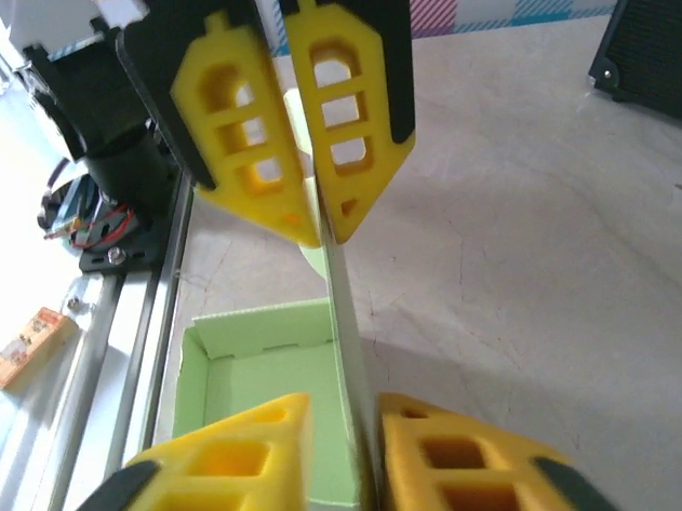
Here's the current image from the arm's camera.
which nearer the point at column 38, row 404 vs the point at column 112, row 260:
point at column 38, row 404
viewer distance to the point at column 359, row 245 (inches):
13.9
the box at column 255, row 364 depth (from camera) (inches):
11.2
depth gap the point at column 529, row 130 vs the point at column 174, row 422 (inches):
7.9
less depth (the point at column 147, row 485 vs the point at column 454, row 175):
point at column 147, row 485
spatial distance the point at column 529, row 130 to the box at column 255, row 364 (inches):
13.9
